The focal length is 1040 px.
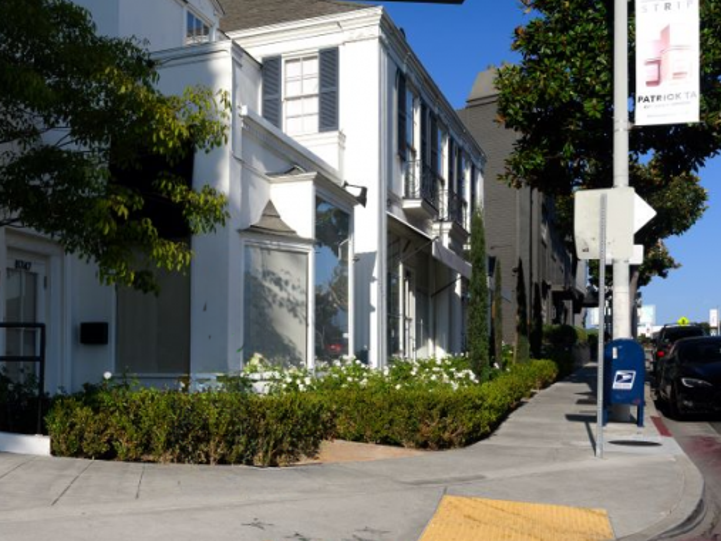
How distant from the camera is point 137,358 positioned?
1667cm

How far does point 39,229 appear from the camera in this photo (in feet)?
40.6

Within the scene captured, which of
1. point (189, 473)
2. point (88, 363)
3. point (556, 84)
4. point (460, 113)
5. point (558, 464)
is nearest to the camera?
point (189, 473)

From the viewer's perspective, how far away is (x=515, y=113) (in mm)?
22709

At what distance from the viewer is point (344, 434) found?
1273 cm

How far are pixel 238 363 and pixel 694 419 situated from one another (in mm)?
7677

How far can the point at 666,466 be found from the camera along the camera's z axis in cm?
1149

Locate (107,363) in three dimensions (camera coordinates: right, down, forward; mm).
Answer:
(-4041, 1492, 16387)

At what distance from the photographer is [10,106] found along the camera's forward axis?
12187 mm

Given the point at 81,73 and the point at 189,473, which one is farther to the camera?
the point at 81,73

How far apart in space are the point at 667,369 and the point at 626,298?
342 centimetres

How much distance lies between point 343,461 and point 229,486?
8.18 ft

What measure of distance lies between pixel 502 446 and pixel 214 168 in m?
6.14

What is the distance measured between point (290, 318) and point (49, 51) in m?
6.81

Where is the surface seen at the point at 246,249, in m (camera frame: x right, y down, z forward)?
(-1.79, -0.32, 16.32)

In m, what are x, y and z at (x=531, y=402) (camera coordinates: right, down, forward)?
(3.32, 2.58, 21.09)

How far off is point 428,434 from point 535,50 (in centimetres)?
1213

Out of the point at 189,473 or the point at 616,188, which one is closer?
the point at 189,473

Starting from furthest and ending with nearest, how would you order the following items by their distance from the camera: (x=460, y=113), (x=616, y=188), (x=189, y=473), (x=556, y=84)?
(x=460, y=113) > (x=556, y=84) > (x=616, y=188) > (x=189, y=473)

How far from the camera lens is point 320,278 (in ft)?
61.8

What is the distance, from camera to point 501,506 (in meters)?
8.90

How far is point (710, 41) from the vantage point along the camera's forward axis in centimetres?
2150

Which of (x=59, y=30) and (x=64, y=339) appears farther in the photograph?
(x=64, y=339)
